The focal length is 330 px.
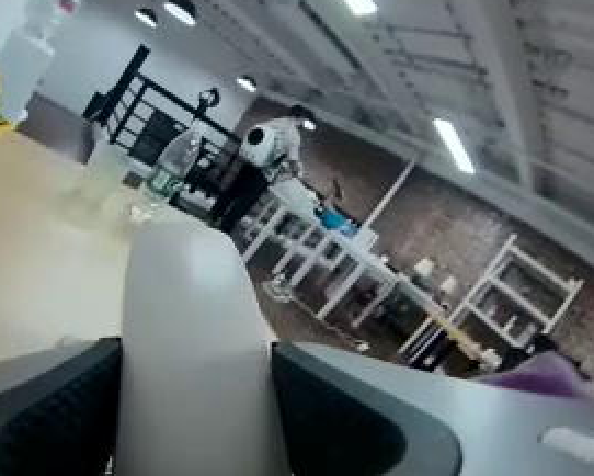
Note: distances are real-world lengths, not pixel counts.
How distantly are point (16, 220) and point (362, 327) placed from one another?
4152 mm

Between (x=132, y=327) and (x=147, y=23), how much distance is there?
5990mm

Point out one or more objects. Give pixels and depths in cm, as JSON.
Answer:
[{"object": "handset", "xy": [196, 446], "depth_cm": 7.9}]

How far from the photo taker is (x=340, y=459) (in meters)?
0.08

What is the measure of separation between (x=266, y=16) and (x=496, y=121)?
3.43 meters

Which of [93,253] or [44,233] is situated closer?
[44,233]

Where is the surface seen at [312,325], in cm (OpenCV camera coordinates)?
(16.0, 83.0, 324.0)

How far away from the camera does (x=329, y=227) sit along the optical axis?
3.67 m

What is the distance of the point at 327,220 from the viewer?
3.72 m

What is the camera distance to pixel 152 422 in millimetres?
79

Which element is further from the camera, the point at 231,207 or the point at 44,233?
the point at 231,207

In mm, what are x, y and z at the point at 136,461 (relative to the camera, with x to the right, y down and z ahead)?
(-37, 61, 74)

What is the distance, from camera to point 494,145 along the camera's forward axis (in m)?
4.25

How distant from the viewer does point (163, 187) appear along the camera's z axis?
598 millimetres

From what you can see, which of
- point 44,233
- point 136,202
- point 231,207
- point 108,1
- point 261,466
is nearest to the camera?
point 261,466

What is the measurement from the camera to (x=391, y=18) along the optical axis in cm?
315.2

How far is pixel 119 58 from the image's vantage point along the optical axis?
14.246 ft

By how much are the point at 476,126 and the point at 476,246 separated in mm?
1517
